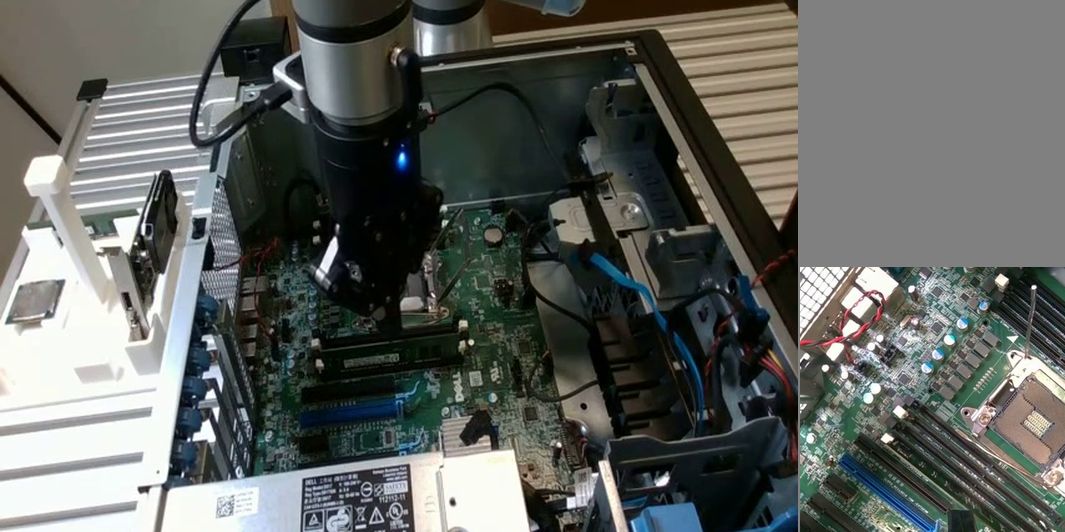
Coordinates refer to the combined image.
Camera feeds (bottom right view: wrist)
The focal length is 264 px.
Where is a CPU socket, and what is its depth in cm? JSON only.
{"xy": [1042, 422], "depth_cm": 20.5}
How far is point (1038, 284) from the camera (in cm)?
19.4
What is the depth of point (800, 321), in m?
0.159
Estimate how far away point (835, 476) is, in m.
0.210
